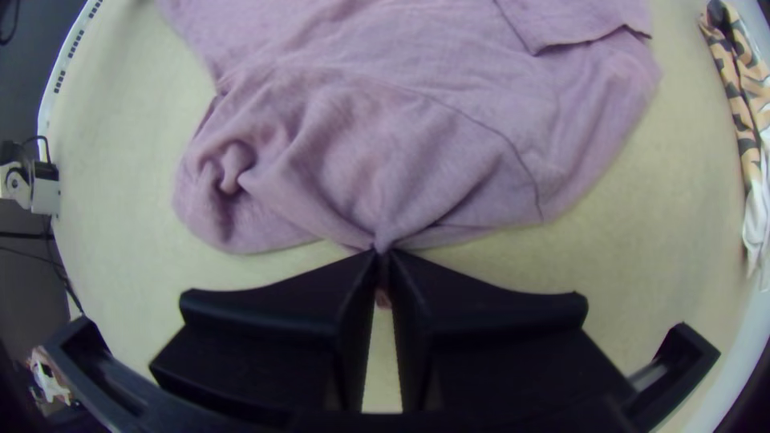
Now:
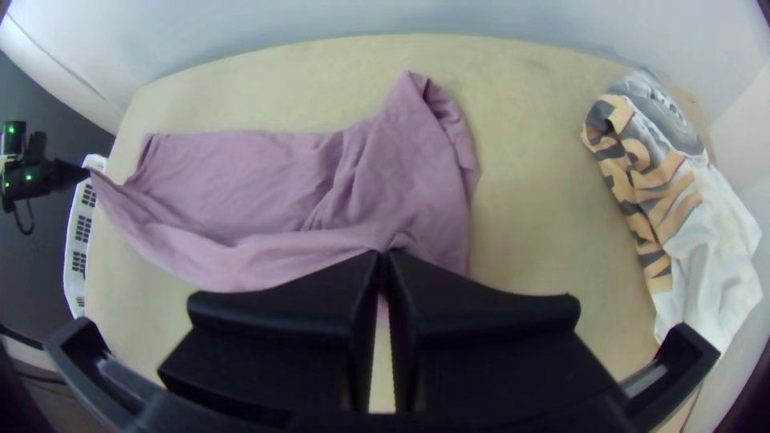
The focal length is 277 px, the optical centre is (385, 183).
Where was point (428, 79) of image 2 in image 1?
out of view
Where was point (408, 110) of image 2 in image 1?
out of view
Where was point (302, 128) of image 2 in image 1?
out of view
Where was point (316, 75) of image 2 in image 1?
out of view
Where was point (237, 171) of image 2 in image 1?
out of view
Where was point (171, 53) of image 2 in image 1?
out of view
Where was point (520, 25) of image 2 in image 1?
out of view
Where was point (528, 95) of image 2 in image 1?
out of view
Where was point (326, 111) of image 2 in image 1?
out of view
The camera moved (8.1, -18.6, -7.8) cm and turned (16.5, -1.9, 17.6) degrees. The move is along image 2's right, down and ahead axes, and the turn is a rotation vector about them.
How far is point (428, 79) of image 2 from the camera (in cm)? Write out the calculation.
In image 1: out of view, so can't triangulate
Depth by eye ≈ 25.7 cm
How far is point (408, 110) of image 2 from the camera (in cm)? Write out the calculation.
In image 1: out of view, so can't triangulate
Depth by eye ≈ 24.8 cm
